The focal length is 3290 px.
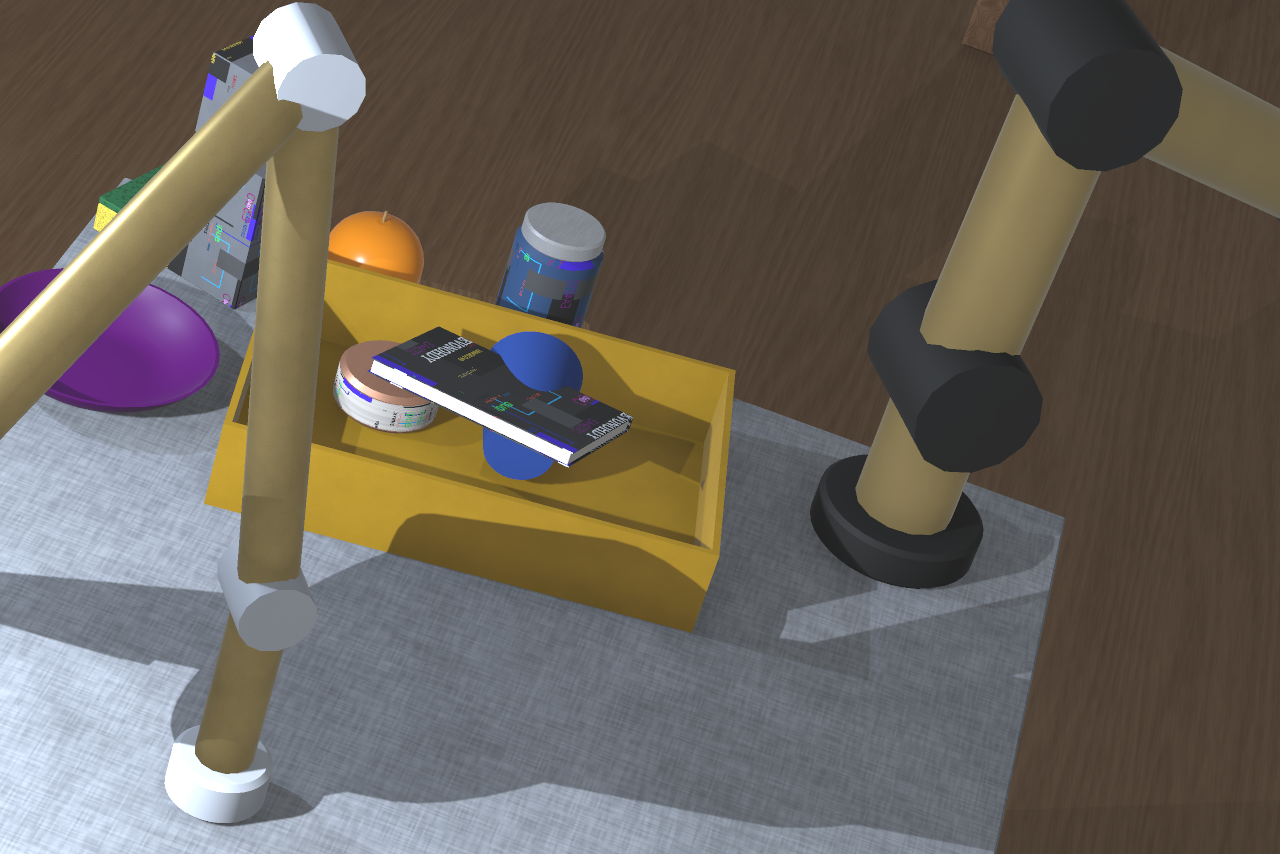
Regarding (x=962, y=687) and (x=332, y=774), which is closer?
(x=332, y=774)

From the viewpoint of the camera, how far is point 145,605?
234.4 centimetres

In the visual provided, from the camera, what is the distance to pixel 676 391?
2677mm

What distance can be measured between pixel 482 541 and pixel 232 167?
67.4 centimetres

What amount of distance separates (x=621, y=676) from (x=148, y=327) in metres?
0.492

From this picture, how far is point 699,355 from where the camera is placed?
4150 mm

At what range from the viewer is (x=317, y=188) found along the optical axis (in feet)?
6.243

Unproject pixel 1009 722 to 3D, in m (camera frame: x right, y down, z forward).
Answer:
(0.282, 0.225, 2.510)

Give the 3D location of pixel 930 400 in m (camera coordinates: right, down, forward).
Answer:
(0.222, -0.020, 2.512)

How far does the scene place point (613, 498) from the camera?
8.540ft

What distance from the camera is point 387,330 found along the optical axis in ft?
8.742

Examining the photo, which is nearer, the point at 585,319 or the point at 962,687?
the point at 962,687

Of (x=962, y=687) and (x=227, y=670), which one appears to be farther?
(x=962, y=687)

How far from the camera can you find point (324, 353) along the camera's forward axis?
8.722 feet

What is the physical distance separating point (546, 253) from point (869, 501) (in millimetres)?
329

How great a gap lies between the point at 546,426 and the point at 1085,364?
6.583ft

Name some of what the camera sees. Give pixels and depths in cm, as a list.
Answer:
- jar (553,264): 266.0 cm
- can (377,393): 257.2 cm

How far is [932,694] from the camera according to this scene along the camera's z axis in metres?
2.512
